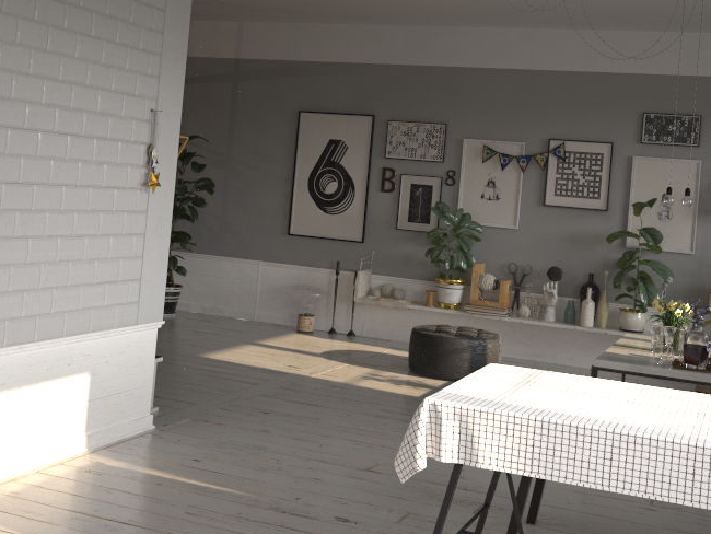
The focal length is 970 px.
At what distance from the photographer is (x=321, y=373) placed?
7.43 meters

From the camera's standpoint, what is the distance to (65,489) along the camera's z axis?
4.45 m

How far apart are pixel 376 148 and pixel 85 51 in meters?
4.90

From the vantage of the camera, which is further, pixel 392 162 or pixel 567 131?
pixel 392 162

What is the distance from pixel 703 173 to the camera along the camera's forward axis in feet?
26.5

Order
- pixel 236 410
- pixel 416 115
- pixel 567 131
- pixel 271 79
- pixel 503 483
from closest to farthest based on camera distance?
pixel 503 483 < pixel 236 410 < pixel 567 131 < pixel 416 115 < pixel 271 79

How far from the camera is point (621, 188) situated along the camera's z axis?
27.4ft

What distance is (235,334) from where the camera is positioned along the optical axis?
351 inches

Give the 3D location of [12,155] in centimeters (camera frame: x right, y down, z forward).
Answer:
(-149, -49, 429)

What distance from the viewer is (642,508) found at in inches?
187

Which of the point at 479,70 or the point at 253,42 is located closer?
the point at 479,70

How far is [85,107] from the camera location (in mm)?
4664

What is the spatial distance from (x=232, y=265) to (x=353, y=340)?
1.67 meters

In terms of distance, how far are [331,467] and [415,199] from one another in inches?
175

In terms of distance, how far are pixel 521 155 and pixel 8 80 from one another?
17.7 ft

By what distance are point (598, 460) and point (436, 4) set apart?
18.8 feet

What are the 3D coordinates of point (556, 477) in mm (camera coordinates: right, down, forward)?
(602, 627, 2944)

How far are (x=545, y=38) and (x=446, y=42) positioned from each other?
37.2 inches

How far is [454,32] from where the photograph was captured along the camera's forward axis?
8.90 meters

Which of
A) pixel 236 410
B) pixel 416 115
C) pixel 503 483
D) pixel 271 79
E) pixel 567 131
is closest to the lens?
pixel 503 483

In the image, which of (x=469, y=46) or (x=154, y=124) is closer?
(x=154, y=124)

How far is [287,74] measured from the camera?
9622 millimetres

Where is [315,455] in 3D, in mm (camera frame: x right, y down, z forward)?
(-205, 984, 5241)
